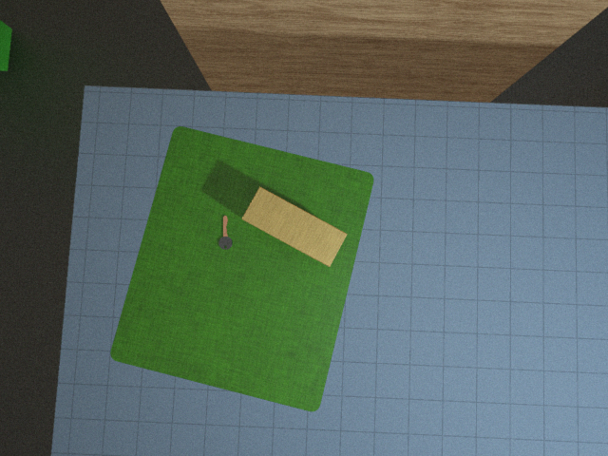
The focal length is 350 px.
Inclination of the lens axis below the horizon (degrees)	86 deg
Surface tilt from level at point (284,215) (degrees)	0 deg
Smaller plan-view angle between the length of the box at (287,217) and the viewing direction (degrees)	60 deg
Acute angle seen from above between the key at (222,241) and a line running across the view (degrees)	80 deg
